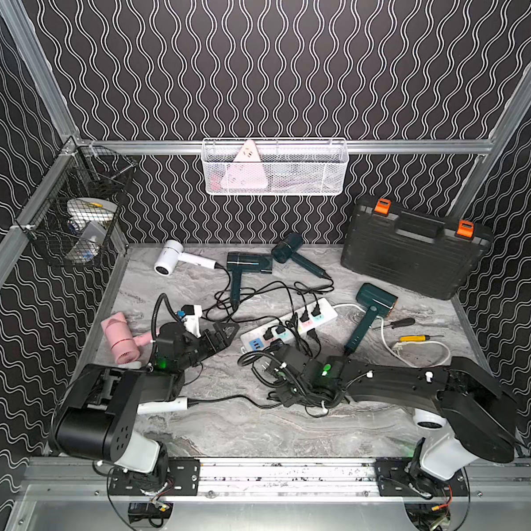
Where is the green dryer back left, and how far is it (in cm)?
(238, 262), 110.9 cm
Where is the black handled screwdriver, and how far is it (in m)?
(409, 321), 1.021 m
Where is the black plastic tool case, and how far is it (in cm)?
(434, 256), 94.7 cm
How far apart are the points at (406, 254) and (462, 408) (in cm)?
61.0
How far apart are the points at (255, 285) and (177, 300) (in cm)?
26.2
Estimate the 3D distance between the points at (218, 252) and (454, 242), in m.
0.753
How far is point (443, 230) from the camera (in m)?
0.893
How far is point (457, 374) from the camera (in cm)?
48.5
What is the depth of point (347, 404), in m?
0.595
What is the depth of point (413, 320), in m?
1.019
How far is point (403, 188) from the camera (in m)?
1.078
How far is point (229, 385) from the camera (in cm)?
90.3
